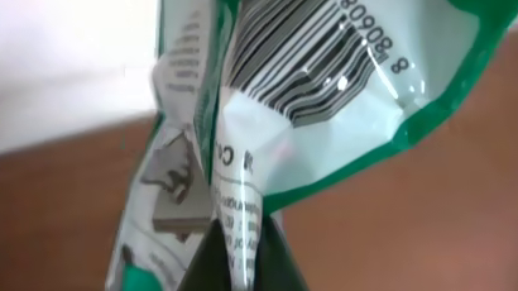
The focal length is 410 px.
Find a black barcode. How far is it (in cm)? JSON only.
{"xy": [301, 60], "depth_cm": 8.7}
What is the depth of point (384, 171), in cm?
60.2
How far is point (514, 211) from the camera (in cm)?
54.9
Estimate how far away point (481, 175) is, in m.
0.58
